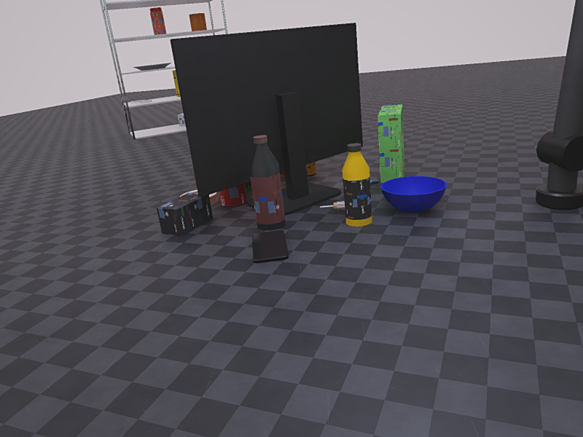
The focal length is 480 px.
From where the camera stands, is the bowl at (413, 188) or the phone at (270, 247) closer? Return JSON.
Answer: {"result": "phone"}
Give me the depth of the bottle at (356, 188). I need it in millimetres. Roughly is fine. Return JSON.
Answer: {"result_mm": 1033}
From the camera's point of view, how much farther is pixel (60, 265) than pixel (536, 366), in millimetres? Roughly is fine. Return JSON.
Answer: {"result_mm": 459}
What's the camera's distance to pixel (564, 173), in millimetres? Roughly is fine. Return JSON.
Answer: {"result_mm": 1016}
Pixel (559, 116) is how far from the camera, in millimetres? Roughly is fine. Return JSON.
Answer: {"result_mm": 996}
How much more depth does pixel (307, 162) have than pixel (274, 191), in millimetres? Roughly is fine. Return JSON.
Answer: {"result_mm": 228}
